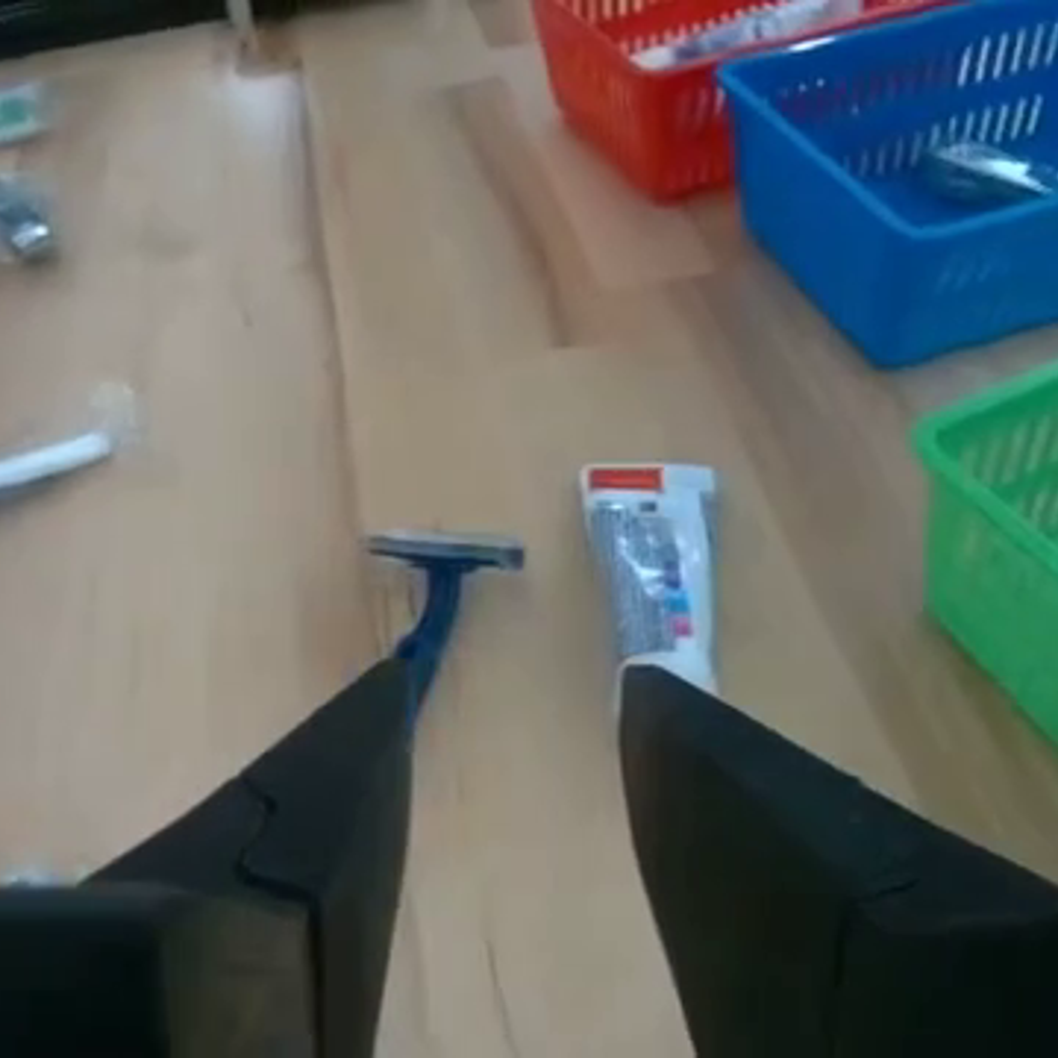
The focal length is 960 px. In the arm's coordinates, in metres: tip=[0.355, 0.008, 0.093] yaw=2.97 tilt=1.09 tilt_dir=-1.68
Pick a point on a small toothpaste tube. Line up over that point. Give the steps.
Small toothpaste tube: at (642, 565)
Where the gripper would land: (566, 990)
Error right in the picture: about 0.027 m
Error up in the picture: about 0.093 m
Picture right, in the arm's axes = (cos(yaw), sin(yaw)) = (cos(2.97), sin(2.97)) = (-0.985, 0.171)
Picture up, in the arm's axes = (-sin(yaw), cos(yaw)) = (-0.171, -0.985)
Move = error right * picture right + error up * picture up = 0.027 * (-0.985, 0.171) + 0.093 * (-0.171, -0.985) = (-0.042, -0.087) m
Target = tip + move = (0.355, 0.008) + (-0.042, -0.087) = (0.313, -0.079) m
Distance to move = sqrt((-0.042)^2 + (-0.087)^2) = 0.097 m
Lined up before moving (within 0.02 m)? 0.097 >= 0.02, so no
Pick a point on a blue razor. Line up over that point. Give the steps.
Blue razor: at (442, 598)
Where the gripper would land: (566, 990)
Error right in the picture: about -0.024 m
Error up in the picture: about 0.095 m
Picture right, in the arm's axes = (cos(yaw), sin(yaw)) = (cos(2.97), sin(2.97)) = (-0.985, 0.171)
Picture up, in the arm's axes = (-sin(yaw), cos(yaw)) = (-0.171, -0.985)
Move = error right * picture right + error up * picture up = -0.024 * (-0.985, 0.171) + 0.095 * (-0.171, -0.985) = (0.007, -0.098) m
Target = tip + move = (0.355, 0.008) + (0.007, -0.098) = (0.362, -0.090) m
Distance to move = sqrt(0.007^2 + (-0.098)^2) = 0.098 m
Lined up before moving (within 0.02 m)? 0.098 >= 0.02, so no
